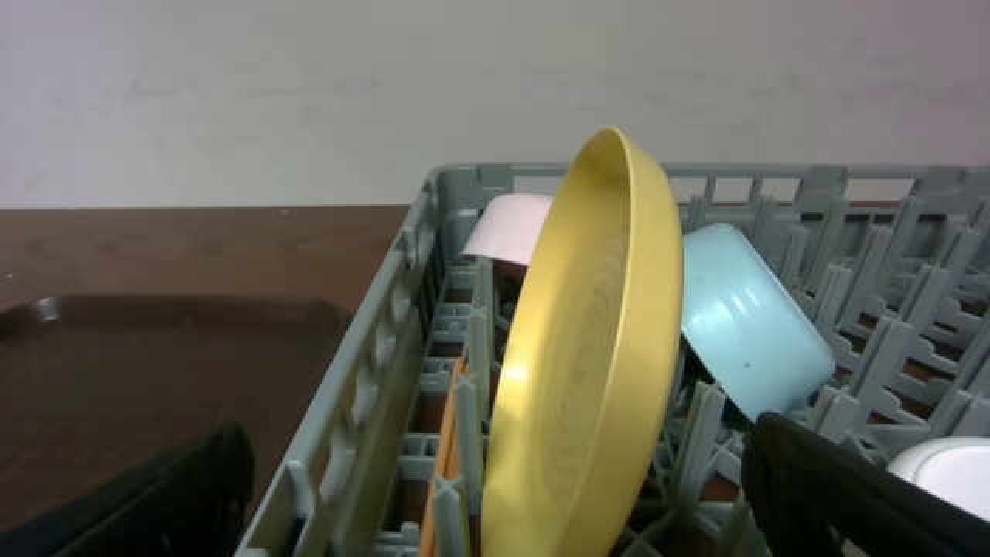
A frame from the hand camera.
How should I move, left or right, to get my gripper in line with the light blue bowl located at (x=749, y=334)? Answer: right
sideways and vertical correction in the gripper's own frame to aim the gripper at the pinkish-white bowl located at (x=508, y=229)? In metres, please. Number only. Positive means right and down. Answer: 0.010, 0.037
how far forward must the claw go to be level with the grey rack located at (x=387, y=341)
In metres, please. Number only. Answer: 0.167
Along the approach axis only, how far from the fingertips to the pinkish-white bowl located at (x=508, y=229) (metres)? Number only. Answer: 0.238
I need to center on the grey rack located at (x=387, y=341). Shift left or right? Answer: left
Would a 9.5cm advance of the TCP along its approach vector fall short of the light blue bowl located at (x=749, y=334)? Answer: yes
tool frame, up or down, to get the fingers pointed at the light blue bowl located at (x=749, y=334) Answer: down
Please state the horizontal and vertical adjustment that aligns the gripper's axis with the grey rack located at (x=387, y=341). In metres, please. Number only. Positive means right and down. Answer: -0.058, 0.078
